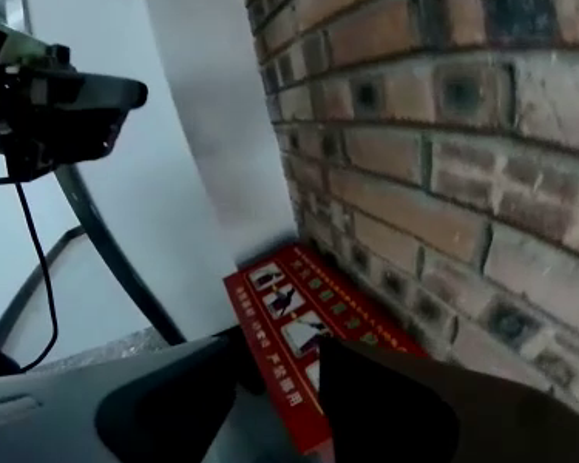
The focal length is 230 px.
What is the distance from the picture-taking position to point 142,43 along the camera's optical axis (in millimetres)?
423

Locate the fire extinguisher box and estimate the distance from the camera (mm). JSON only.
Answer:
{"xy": [304, 326], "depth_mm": 364}

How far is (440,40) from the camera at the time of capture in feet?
0.401

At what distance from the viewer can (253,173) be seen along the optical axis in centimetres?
49.8

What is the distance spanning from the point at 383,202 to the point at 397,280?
0.115 meters

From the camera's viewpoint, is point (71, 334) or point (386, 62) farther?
point (71, 334)

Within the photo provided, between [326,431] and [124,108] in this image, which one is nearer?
[124,108]

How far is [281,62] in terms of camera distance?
311 millimetres

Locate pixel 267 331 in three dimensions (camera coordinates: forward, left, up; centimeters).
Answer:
(37.6, 3.5, -16.8)

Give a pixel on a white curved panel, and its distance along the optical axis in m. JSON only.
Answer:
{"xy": [172, 67], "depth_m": 0.343}

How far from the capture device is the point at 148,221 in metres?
0.612

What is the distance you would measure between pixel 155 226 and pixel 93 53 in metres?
0.503

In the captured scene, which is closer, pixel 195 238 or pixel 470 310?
pixel 470 310

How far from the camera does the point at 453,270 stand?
0.694ft

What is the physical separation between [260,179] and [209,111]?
18.0cm

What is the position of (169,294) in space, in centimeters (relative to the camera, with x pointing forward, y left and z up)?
(73.0, 41.0, -21.7)

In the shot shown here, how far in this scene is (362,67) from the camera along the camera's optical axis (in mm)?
198

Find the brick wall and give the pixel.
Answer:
[527, 114]

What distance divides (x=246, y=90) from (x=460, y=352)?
556mm

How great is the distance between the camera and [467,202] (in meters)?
0.169
